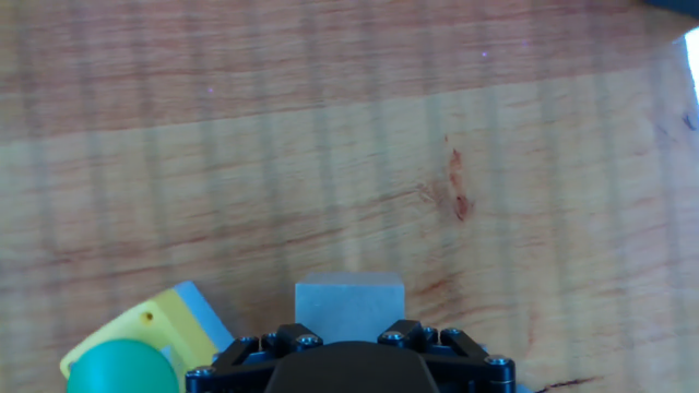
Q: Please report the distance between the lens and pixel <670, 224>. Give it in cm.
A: about 35.3 cm
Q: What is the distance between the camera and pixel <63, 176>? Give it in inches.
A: about 13.7 in
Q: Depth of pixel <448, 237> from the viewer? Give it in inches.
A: about 13.9 in
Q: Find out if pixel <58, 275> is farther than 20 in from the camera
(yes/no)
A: no
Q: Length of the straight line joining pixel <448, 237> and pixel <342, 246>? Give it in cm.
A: about 7.6 cm
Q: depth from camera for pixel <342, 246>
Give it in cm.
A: about 35.2 cm
